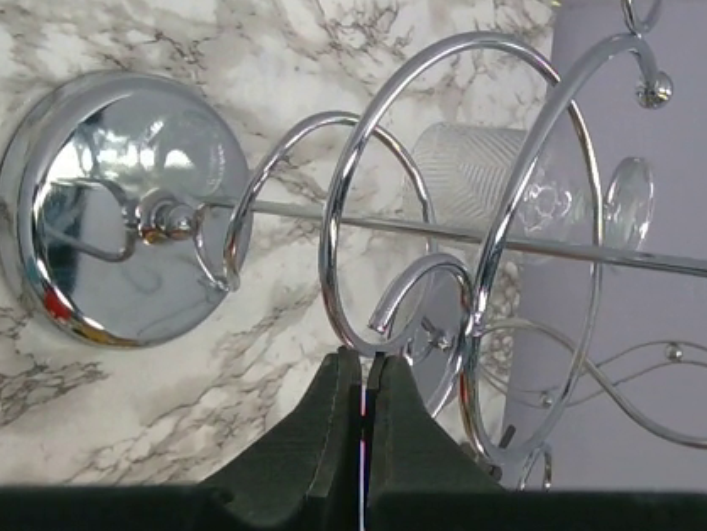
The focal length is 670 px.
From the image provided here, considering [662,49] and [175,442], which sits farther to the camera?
[662,49]

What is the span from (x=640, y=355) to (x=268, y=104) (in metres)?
0.550

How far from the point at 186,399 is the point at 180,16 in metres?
0.227

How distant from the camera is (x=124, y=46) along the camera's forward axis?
35.3cm

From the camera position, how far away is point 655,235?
0.745m

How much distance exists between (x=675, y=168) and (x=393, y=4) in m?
0.403

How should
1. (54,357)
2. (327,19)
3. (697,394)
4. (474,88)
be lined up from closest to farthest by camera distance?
(54,357) → (327,19) → (474,88) → (697,394)

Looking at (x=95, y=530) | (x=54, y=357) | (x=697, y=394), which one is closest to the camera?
(x=95, y=530)

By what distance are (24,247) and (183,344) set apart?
0.123 metres

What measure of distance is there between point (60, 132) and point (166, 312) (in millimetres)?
111

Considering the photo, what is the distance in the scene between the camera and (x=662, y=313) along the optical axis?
742mm

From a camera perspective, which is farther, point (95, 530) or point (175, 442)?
point (175, 442)

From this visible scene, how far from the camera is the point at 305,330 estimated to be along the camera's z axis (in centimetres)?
50.2

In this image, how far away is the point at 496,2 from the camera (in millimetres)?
650

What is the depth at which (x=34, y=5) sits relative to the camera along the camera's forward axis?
1.037 feet

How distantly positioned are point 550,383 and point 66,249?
0.645 m

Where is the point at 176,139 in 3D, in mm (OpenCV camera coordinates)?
(-94, -67, 364)

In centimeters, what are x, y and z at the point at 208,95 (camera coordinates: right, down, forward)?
(-8.4, -10.0, 40.0)

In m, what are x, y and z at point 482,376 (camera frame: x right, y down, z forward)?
(0.151, 0.129, 0.762)

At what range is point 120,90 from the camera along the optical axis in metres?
0.339

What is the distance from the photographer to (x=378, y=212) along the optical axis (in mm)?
551

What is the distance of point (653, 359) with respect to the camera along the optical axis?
74.9 cm

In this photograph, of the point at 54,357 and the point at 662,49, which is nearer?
the point at 54,357
